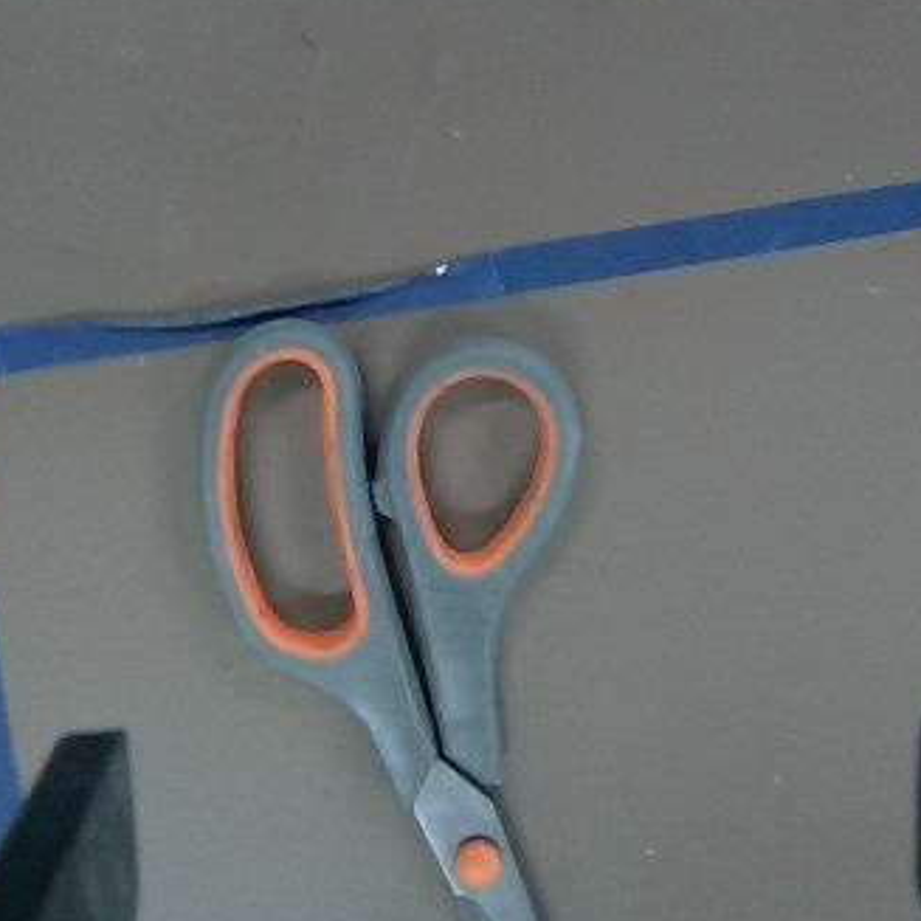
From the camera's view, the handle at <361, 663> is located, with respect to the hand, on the left.
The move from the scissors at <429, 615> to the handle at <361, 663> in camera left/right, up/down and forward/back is 1.4 cm to the left, 1.0 cm down and 0.0 cm back.
